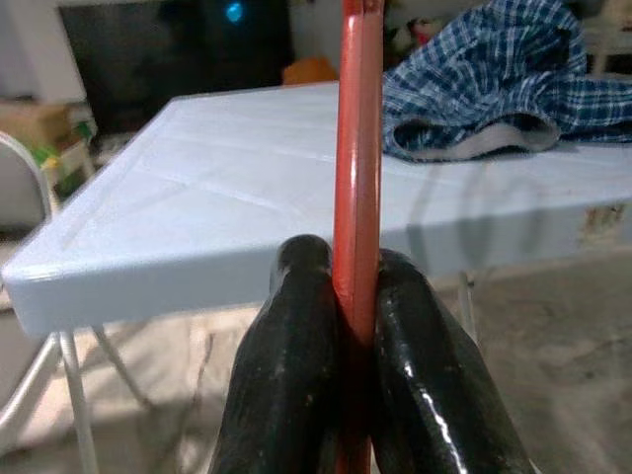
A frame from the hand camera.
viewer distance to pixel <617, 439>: 0.926 m.
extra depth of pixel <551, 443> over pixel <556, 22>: 0.470 m.
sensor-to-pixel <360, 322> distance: 0.069 m.
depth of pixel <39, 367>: 0.670 m.
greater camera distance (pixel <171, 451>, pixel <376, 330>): Pixel <171, 451>.
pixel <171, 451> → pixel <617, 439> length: 1.013 m.
